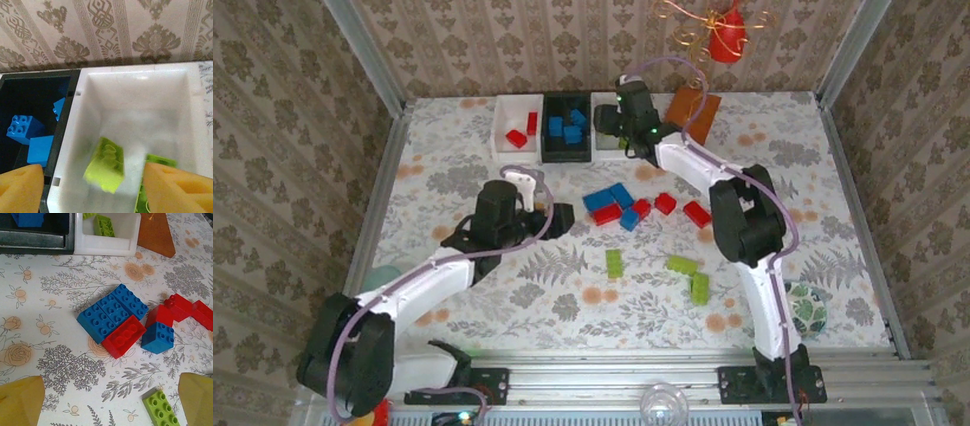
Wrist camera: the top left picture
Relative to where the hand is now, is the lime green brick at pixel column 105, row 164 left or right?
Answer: Right
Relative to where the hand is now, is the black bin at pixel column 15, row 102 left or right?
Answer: Left
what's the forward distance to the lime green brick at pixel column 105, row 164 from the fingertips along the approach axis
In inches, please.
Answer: About 1.9in
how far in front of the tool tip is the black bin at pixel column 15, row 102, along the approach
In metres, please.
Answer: About 0.162m
